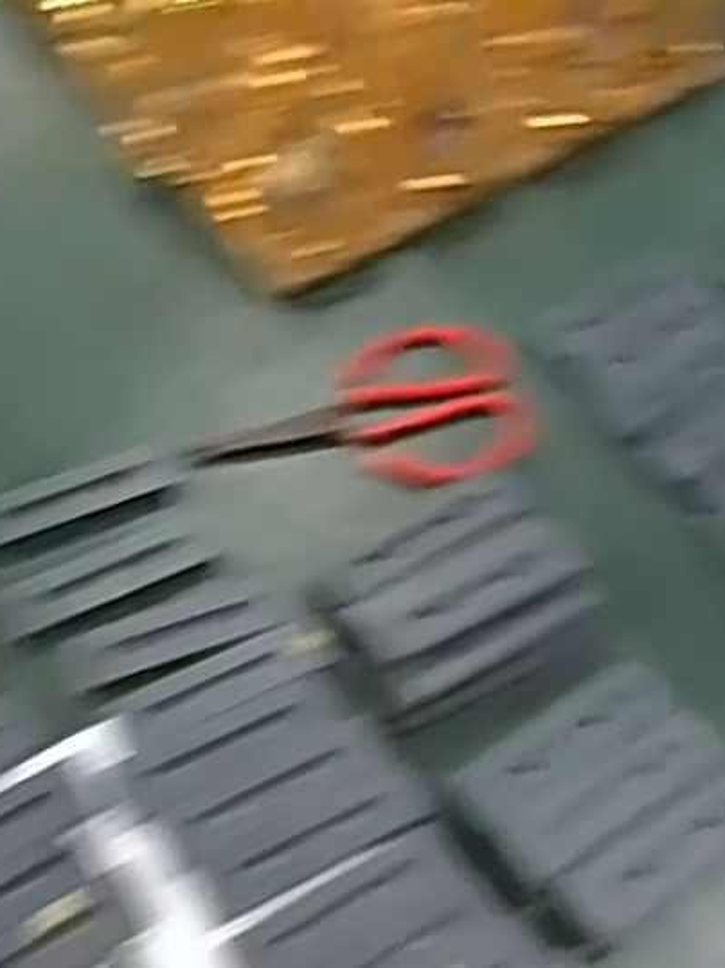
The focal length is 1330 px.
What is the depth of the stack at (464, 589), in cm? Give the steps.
Opposite edges: (365, 665), (578, 544)
Actual size ~ 12.3 cm
Size in pixels = sqrt((578 - 365)**2 + (665 - 544)**2) = 245 px
Depth = focal length * actual size / size in pixels = 1330 * 12.3 / 245 = 66.8 cm
